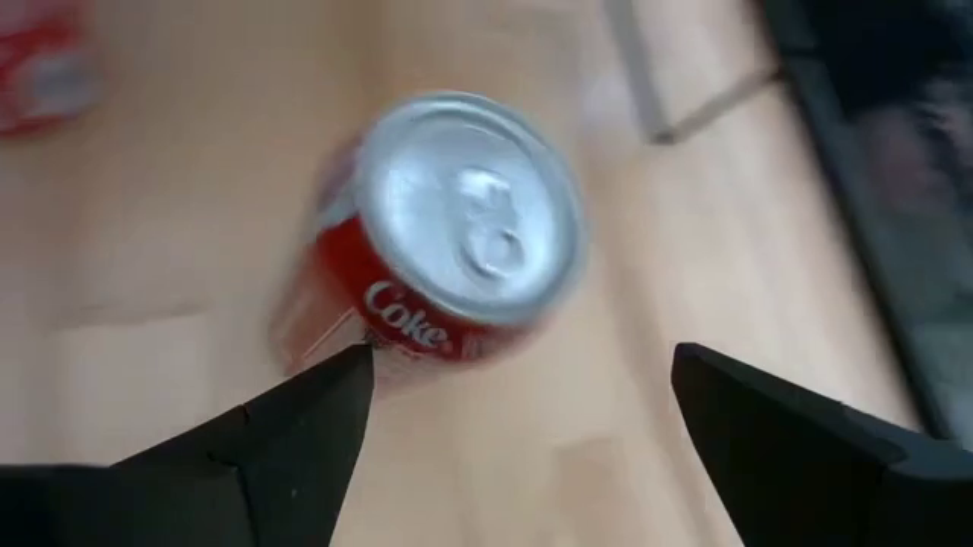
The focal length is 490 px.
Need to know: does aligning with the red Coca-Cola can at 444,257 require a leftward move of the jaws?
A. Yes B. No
A.
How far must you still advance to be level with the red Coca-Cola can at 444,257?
1.1 centimeters
